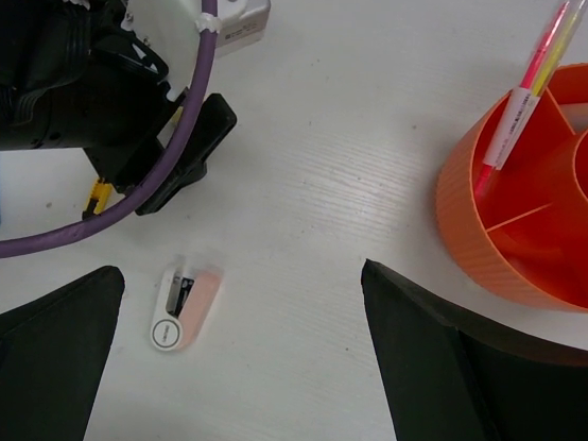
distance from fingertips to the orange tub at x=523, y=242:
23.0 centimetres
